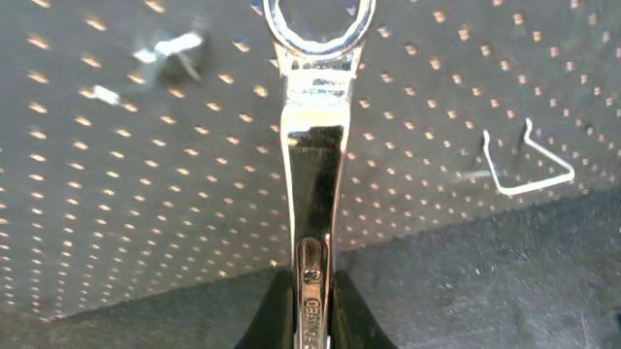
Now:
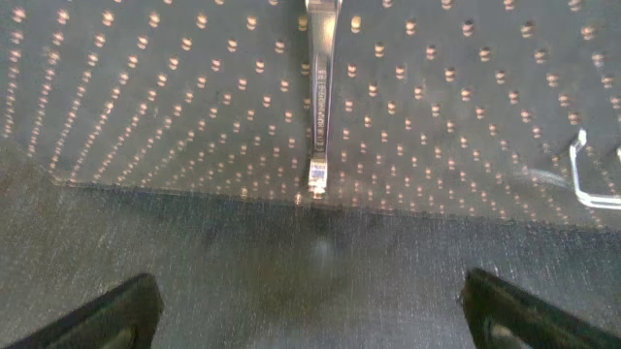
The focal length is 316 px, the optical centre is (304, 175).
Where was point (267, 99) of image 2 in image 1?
[203, 194]
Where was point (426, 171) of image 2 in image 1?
[374, 204]
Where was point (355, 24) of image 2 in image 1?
[246, 116]
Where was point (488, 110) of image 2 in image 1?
[395, 140]
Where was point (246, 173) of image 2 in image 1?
[217, 258]
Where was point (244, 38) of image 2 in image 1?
[159, 155]
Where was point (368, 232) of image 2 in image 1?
[349, 275]
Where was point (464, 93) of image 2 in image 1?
[369, 138]
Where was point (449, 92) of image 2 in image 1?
[357, 141]
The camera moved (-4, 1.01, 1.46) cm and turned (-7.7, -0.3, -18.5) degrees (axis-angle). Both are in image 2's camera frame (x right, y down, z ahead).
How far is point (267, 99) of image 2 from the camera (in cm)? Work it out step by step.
Match in image 1: (203, 194)
Lens distortion: small
With the camera's turn undone = (203, 194) rotated by (7.7, 0.3, 18.5) degrees = (210, 119)
Disparity in x = 210 - 267 = -57 px
Pixels from centre = 210 - 304 = -94 px
Depth = (focal length × move right - pixels from centre × move ahead) / disparity = (316 × (-4) - (-94) × 1.46) / (-57) = (-1264 - (-137.24)) / (-57) = -1126.76 / (-57) = 19.8 cm
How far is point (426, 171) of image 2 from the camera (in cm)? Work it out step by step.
Match in image 1: (374, 204)
Lens distortion: small
With the camera's turn undone = (374, 204) rotated by (7.7, 0.3, 18.5) degrees = (369, 183)
Disparity in x = 369 - 426 = -57 px
Pixels from centre = 369 - 304 = 65 px
Depth = (focal length × move right - pixels from centre × move ahead) / disparity = (316 × (-4) - 65 × 1.46) / (-57) = (-1264 - 94.9) / (-57) = -1358.9 / (-57) = 23.8 cm
